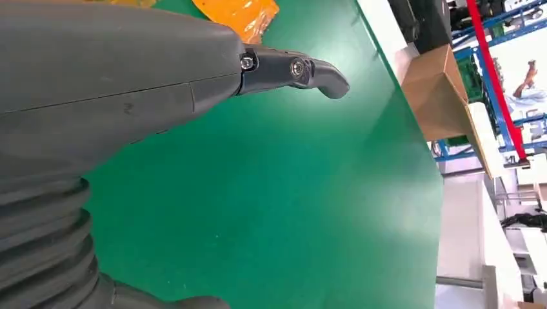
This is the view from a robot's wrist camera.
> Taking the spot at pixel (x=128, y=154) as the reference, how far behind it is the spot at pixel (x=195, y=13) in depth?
8.0 centimetres
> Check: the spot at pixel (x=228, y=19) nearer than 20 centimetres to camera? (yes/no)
No
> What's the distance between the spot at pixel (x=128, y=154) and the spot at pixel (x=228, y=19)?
20.3 centimetres
